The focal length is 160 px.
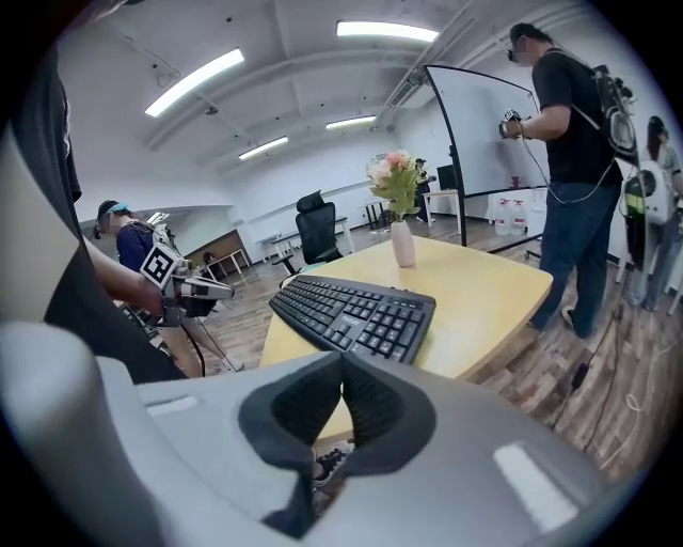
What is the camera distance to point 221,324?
7.172 feet

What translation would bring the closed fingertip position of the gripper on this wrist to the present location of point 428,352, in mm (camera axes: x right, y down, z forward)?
(131, 62, 95)

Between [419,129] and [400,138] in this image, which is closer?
[419,129]

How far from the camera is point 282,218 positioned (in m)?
4.498

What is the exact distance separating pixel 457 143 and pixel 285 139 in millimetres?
3791

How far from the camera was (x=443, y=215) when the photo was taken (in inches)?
149.87

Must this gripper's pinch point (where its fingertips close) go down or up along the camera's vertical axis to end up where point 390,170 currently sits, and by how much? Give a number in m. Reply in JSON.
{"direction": "up", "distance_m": 0.305}

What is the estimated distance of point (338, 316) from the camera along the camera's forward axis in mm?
290

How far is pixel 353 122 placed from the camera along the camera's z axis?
3117 millimetres

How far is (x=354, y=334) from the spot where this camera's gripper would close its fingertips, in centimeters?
14.6

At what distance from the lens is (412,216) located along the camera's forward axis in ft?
14.734

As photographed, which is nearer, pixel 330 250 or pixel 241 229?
pixel 330 250

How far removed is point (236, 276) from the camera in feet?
14.425

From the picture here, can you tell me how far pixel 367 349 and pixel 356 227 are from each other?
514.7 cm

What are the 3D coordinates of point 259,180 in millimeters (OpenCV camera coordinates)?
(-2348, -2641, 3970)

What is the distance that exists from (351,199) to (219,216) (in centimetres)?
405.0

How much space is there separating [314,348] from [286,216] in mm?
4854

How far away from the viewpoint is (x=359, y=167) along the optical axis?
440.0cm

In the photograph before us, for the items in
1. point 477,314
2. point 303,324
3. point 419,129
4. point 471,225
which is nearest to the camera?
point 477,314

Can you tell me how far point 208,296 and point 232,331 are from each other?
2.233 metres

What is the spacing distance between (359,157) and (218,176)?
162.71 inches

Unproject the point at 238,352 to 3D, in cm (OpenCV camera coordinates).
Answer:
(-117.1, 90.6, 153.9)

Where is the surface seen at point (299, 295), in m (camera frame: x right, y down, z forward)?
(-0.113, 0.062, 0.420)

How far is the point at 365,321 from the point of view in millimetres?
255

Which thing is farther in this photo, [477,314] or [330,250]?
[330,250]

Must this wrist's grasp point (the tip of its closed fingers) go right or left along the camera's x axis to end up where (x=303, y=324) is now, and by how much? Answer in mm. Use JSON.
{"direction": "left", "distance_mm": 72}

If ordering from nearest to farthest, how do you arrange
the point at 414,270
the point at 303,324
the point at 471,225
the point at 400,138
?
the point at 303,324, the point at 414,270, the point at 471,225, the point at 400,138
